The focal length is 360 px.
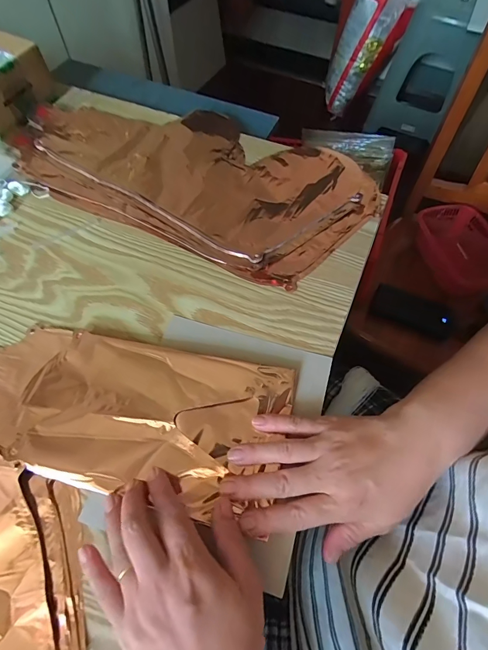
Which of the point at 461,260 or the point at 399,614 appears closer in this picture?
the point at 399,614

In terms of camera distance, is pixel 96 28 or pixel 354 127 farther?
pixel 354 127

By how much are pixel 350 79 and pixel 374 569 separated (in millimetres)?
2118

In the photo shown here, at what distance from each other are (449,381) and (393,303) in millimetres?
483

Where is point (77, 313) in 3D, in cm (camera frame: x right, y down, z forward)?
(-17.3, -1.2, 36.8)

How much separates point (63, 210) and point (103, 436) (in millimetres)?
293

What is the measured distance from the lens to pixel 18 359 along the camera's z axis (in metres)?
0.343

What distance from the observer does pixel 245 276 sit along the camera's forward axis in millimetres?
388

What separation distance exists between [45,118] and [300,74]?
230.2 cm

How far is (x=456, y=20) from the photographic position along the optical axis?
138.7 centimetres

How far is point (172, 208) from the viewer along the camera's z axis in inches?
17.10

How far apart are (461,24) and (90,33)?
1.384 meters

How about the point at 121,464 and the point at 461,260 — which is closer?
the point at 121,464

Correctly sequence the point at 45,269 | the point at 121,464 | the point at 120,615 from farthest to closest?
the point at 45,269 > the point at 121,464 > the point at 120,615

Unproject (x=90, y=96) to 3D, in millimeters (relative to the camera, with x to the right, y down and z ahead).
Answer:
(-239, -356, 552)

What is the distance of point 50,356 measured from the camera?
34.1 centimetres

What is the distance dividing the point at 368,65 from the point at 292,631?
2.240 meters

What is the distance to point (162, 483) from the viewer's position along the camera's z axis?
27.4 cm

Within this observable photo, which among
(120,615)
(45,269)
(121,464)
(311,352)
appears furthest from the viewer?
(45,269)

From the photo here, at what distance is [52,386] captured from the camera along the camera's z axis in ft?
1.039

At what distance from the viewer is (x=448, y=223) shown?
33.63 inches

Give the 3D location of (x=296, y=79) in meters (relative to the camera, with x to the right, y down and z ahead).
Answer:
(0.338, -1.586, 2.290)

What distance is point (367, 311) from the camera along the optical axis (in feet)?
2.394
